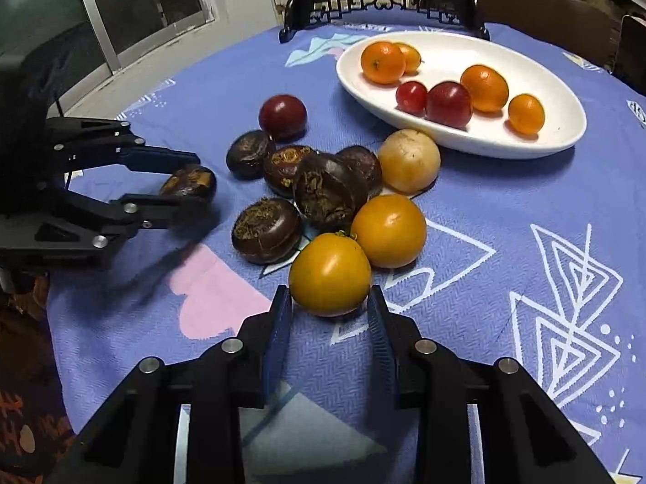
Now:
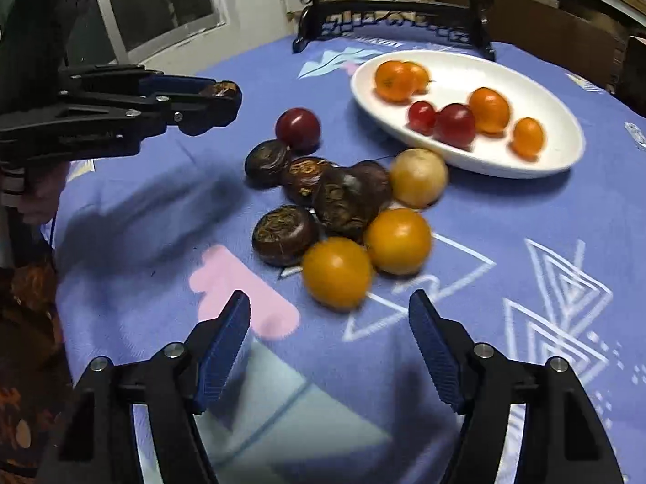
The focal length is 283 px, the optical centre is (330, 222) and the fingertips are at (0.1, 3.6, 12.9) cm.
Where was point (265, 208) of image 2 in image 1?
[247, 202]
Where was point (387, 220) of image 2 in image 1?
[374, 209]
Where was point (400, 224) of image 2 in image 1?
[389, 212]
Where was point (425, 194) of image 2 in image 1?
[418, 178]
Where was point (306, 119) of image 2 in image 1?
[290, 105]
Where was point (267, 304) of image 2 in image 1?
[249, 305]
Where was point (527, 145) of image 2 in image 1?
[526, 123]
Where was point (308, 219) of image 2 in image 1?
[290, 211]
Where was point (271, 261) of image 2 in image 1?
[252, 259]
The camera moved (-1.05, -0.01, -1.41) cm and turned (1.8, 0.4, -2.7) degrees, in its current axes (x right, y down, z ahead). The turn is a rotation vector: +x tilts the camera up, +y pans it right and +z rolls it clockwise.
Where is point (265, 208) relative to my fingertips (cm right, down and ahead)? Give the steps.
Same point in image 1: (247, 202)
Lens distortion: too large to triangulate
Depth by eye ≈ 20.6 cm
Right of the camera = (x − centre x) × depth ÷ focal length = (265 − 330) × 20.6 ÷ 283 = -4.7 cm
Down from the camera = (y − centre y) × depth ÷ focal length = (208 − 222) × 20.6 ÷ 283 = -1.0 cm
Offset = (right, down, depth) − fingertips = (-4.7, -1.0, 20.6) − (0.1, 3.6, 12.9) = (-4.8, -4.6, 7.7) cm
Would the fingertips close on that exact spot? no
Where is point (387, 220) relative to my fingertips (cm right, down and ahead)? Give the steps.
Same point in image 1: (374, 209)
Lens distortion: small
Corrected for the turn = (374, 209) rotated by (-1.8, -0.4, 2.7) degrees = (372, 220)
Parallax in x = 372 − 387 = -15 px
Pixels from centre = 372 − 330 = 42 px
Depth = (focal length × move right − pixels from centre × move ahead) ÷ parallax = (283 × (-1.05) − 42 × (-1.41)) ÷ (-15) = (-297.15 − (-59.22)) ÷ (-15) = -237.93 ÷ (-15) = 15.9 cm
Right of the camera = (x − centre x) × depth ÷ focal length = (387 − 330) × 15.9 ÷ 283 = 3.2 cm
Down from the camera = (y − centre y) × depth ÷ focal length = (220 − 222) × 15.9 ÷ 283 = -0.1 cm
Offset = (right, down, depth) − fingertips = (3.2, -0.1, 15.9) − (0.1, 3.6, 12.9) = (3.1, -3.7, 3.0) cm
Would the fingertips close on that exact spot? no
